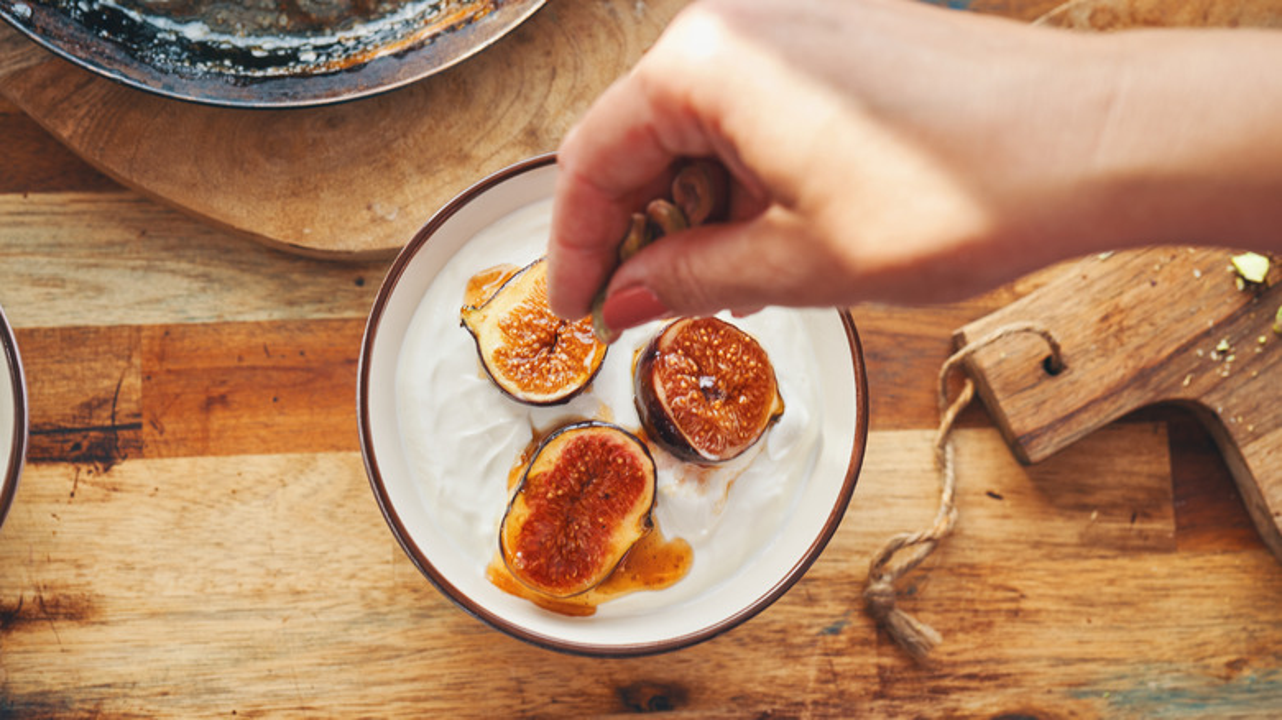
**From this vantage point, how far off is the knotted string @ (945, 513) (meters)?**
0.333 m

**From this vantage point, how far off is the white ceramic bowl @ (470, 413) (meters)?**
0.308 m

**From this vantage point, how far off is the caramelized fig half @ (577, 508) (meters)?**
0.305 m

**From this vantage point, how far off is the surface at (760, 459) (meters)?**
0.313 m

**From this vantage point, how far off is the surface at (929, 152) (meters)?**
0.197 m

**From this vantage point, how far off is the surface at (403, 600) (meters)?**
0.330 m

